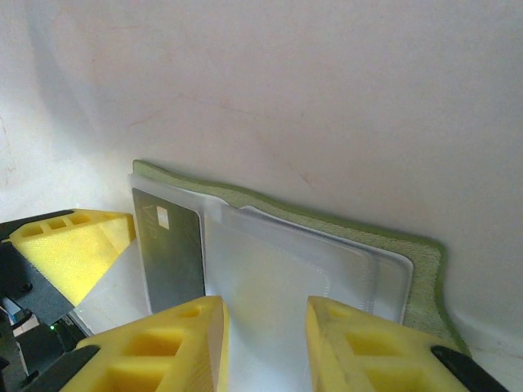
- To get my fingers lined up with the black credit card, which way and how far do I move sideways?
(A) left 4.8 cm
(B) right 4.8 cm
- (A) left 4.8 cm
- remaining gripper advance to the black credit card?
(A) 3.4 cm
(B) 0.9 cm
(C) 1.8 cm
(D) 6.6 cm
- (D) 6.6 cm
